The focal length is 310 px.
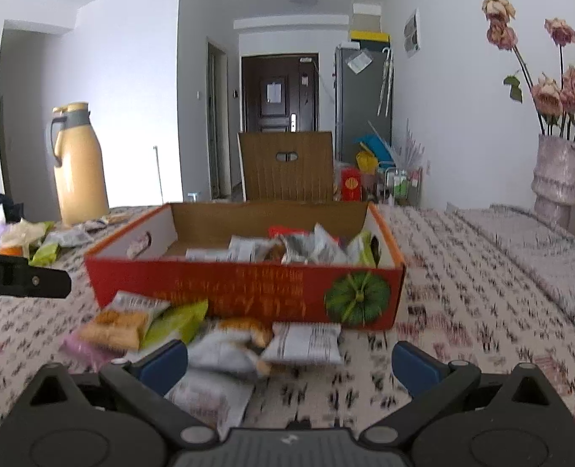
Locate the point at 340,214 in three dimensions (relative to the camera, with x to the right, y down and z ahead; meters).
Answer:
(0.080, -0.029, 0.469)

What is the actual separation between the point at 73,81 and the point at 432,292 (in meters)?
3.741

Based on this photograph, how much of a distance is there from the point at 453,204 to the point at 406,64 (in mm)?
1448

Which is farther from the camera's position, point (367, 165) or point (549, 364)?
point (367, 165)

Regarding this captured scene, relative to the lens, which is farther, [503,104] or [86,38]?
[86,38]

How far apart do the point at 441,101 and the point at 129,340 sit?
187.3 centimetres

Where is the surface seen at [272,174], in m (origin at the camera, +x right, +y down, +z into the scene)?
(-0.061, -0.242, 1.262)

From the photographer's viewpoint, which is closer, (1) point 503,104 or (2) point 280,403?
(2) point 280,403

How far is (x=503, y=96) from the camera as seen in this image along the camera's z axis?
2.905 feet

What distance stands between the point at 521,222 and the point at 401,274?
0.547m

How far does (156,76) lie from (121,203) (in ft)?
4.391

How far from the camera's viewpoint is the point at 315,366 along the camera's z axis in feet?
0.779

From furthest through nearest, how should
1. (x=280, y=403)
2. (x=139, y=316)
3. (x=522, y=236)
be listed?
(x=522, y=236), (x=139, y=316), (x=280, y=403)

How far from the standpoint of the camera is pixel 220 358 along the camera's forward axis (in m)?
0.188

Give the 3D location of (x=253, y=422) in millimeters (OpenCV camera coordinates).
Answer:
(-23, 126, 182)

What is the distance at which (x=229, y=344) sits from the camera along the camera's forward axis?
192 mm

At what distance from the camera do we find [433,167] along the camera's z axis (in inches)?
67.97

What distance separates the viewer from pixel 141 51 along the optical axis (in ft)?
7.883

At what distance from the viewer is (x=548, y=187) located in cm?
51.4

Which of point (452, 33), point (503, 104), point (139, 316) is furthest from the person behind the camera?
point (452, 33)

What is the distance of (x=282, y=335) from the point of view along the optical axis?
0.758 feet

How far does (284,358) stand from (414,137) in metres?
2.295

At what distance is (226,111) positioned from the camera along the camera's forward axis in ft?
12.989
